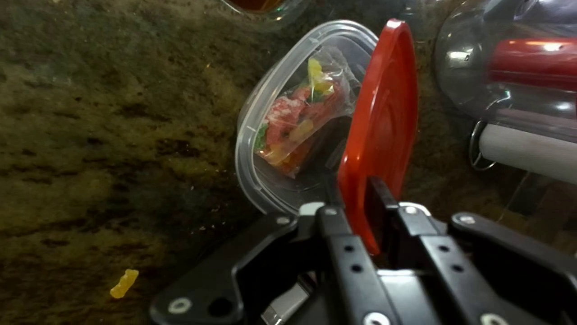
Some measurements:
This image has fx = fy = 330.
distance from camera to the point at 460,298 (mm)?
75 mm
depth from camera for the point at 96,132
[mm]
259 mm
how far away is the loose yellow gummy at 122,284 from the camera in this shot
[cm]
30.5 cm
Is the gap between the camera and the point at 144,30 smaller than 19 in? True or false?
true
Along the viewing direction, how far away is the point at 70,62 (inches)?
9.4 in
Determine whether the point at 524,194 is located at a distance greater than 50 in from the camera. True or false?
false
